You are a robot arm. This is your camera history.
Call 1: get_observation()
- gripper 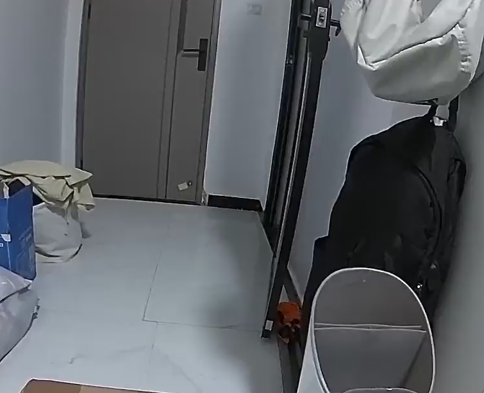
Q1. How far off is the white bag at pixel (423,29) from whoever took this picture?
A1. 0.42 m

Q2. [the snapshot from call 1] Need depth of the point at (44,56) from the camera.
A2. 1.90 m

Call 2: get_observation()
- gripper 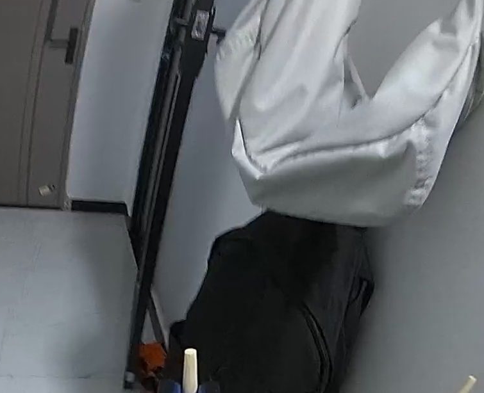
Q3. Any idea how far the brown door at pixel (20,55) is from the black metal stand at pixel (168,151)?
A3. 1.62 m

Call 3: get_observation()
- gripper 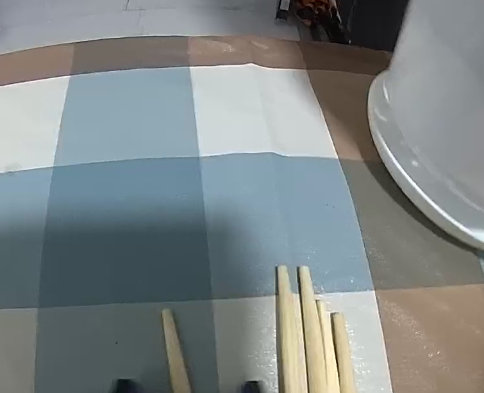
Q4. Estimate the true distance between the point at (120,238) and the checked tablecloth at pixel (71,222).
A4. 0.02 m

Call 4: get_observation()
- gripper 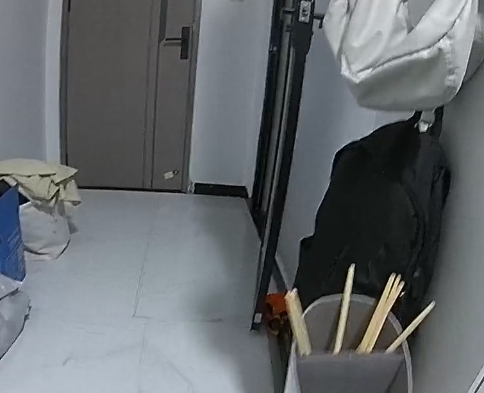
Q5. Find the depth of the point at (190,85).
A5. 2.39 m

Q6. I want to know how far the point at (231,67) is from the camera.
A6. 2.38 m

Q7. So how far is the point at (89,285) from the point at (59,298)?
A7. 0.14 m

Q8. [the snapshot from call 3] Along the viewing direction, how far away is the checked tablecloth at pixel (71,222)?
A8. 0.14 m

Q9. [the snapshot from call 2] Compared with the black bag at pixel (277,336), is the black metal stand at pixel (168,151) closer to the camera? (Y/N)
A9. N

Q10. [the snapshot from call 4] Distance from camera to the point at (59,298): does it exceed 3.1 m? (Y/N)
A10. N

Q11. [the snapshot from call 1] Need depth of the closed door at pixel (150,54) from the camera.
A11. 2.33 m

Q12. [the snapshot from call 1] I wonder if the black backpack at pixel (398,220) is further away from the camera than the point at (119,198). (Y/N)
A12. N

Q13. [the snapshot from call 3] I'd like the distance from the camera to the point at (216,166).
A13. 0.16 m

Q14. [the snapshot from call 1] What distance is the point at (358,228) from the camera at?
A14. 0.60 m

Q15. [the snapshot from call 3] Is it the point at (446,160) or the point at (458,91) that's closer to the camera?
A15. the point at (458,91)

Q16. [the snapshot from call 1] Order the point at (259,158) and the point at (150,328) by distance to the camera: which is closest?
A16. the point at (150,328)

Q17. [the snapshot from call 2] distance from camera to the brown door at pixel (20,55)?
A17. 1.85 m

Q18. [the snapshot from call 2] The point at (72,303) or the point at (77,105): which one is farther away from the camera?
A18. the point at (77,105)

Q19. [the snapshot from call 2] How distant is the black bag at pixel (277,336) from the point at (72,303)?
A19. 1.18 m

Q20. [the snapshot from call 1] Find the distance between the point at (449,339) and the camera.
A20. 0.52 m

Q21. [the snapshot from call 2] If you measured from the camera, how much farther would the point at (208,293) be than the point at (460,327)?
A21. 0.18 m

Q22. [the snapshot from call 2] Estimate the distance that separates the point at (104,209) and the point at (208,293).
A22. 1.95 m

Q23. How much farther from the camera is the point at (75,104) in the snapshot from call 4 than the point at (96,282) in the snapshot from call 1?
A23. 0.91 m

